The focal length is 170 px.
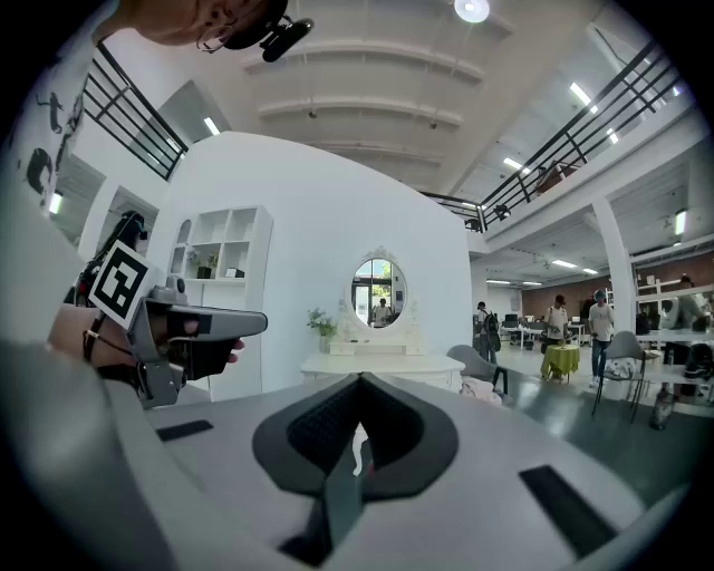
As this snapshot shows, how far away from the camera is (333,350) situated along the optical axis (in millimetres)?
1119

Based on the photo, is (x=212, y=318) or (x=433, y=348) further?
(x=433, y=348)

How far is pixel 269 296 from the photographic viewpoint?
4.160 ft

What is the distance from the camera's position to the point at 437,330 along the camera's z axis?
4.250 feet

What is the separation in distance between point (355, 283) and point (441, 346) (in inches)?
34.69

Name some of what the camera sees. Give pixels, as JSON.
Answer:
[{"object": "oval mirror", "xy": [379, 293]}]

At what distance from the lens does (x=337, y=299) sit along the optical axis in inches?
50.35

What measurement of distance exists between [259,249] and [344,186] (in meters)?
0.934

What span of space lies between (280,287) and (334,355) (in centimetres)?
67.9

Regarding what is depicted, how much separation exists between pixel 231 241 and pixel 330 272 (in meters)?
0.831

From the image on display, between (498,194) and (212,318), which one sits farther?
(498,194)

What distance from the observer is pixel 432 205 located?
4.765 feet

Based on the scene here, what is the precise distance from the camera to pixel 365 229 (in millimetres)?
1362

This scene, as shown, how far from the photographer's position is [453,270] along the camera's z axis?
1.378 meters

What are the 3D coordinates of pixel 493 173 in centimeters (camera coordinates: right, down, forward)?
(367.3, -315.6, 330.1)

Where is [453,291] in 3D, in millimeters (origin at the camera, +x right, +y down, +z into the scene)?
(826, 21, 1354)

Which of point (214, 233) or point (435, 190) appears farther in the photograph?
point (435, 190)

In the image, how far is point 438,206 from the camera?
1457mm
